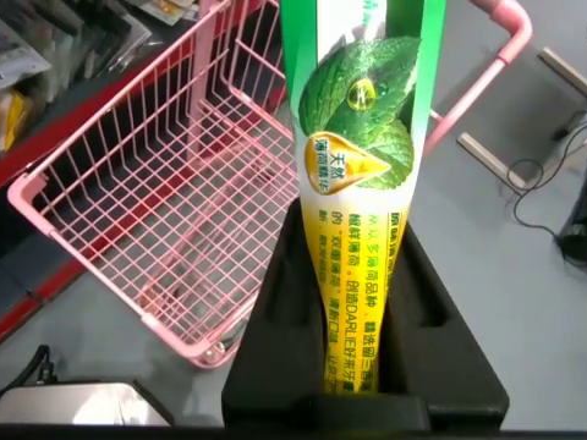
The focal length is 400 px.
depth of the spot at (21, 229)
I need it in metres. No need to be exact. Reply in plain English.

1.0 metres from the camera.

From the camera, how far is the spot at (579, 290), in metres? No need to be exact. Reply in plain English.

1.4 metres from the camera.

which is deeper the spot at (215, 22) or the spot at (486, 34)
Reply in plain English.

The spot at (486, 34), it's more distant.

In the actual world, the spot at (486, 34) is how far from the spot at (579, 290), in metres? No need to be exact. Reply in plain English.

Close to 1.2 metres.

